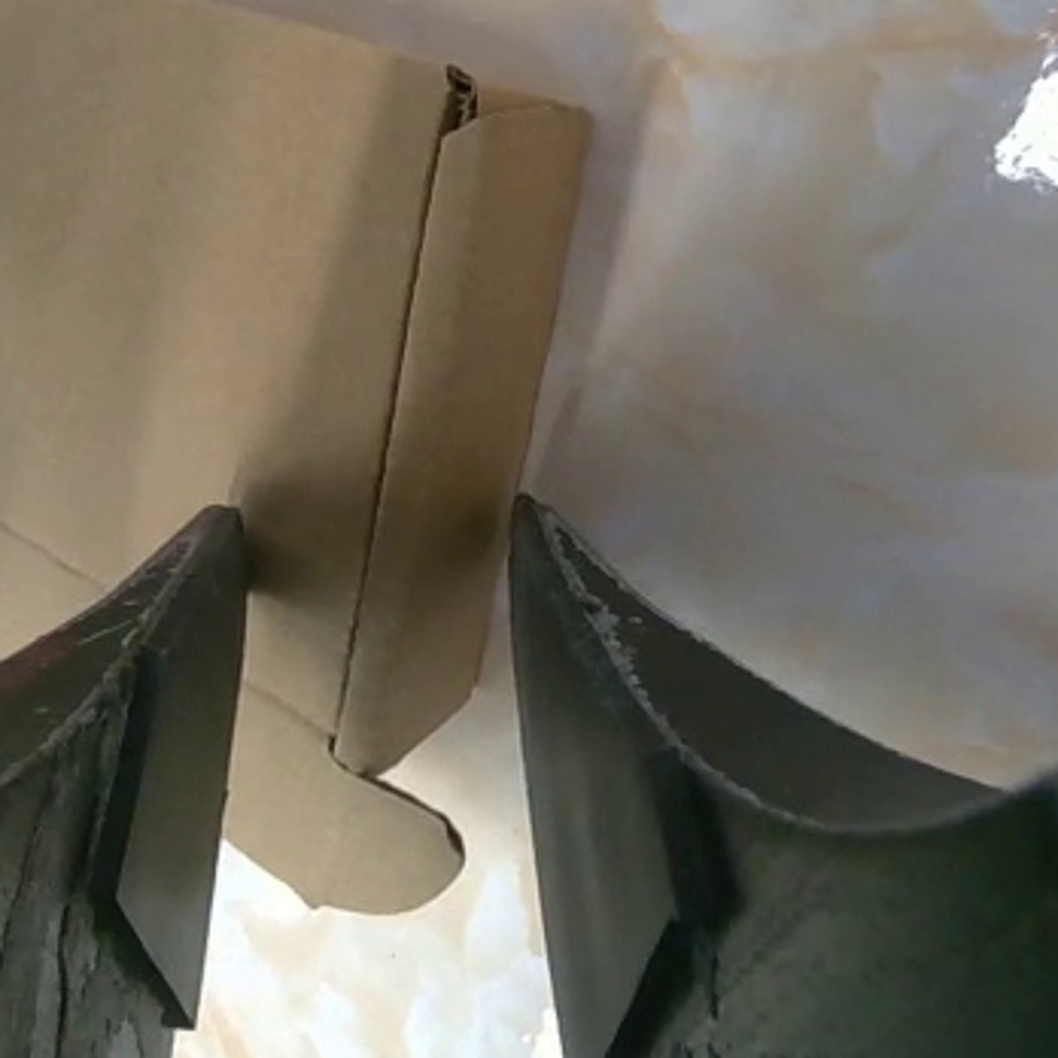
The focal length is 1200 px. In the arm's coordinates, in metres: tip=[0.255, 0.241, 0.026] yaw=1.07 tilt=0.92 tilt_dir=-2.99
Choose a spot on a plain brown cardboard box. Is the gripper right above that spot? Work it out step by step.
Plain brown cardboard box: pixel (162, 256)
Where the gripper would land: (380, 533)
Offset right in the picture ≈ -0.025 m
Offset up in the picture ≈ 0.034 m
Picture right, in the arm's axes = (cos(yaw), sin(yaw)) = (cos(1.07), sin(1.07)) = (0.480, 0.877)
Picture up, in the arm's axes = (-sin(yaw), cos(yaw)) = (-0.877, 0.480)
Move = offset right * picture right + offset up * picture up = -0.025 * (0.480, 0.877) + 0.034 * (-0.877, 0.480) = (-0.042, -0.006) m
Goal = tip + move = (0.255, 0.241) + (-0.042, -0.006) = (0.213, 0.235) m
Distance to move = sqrt((-0.042)^2 + (-0.006)^2) = 0.042 m
Lined up (within 0.02 m)? 0.042 >= 0.02, so no
